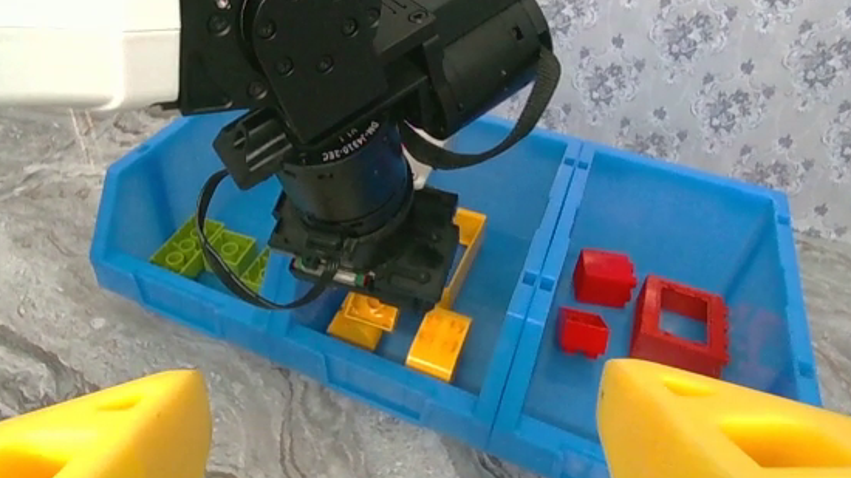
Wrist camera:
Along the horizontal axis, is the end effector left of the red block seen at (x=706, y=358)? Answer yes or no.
Yes.
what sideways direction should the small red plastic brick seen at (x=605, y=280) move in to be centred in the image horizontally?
left
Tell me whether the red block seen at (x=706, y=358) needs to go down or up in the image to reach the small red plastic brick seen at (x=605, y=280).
up
